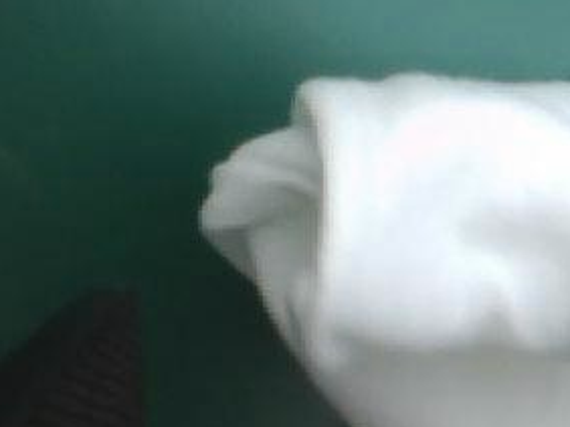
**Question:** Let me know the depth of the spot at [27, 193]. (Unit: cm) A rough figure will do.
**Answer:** 17 centimetres

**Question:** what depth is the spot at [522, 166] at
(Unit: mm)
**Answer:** 138 millimetres

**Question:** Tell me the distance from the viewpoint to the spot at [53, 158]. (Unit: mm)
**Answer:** 171 millimetres

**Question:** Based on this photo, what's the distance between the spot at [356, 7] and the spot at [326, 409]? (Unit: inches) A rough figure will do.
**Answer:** 3 inches

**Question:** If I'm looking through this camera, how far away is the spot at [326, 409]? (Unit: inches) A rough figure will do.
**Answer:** 7 inches

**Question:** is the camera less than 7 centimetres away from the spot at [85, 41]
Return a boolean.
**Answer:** false

